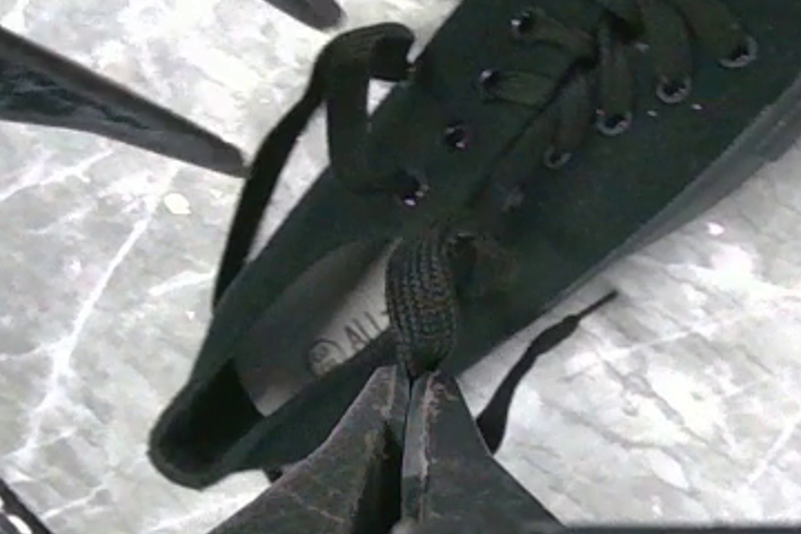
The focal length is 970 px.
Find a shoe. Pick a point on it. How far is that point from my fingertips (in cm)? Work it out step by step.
Where the fingertips would meet: pixel (418, 393), depth ≈ 14.9 cm
Shoe: pixel (637, 58), depth ≈ 23.0 cm
Forward = object depth - fingertip depth = 23.0 - 14.9 = 8.1 cm
Right of the fingertips ≈ 4.9 cm
Down from the fingertips ≈ -6.9 cm
Total distance = √(forward² + right² + down²) = √(8.1² + 4.9² + (-6.9)²) = 11.7 cm
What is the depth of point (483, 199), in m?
0.23
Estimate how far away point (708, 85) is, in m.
0.23
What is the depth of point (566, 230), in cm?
25.1
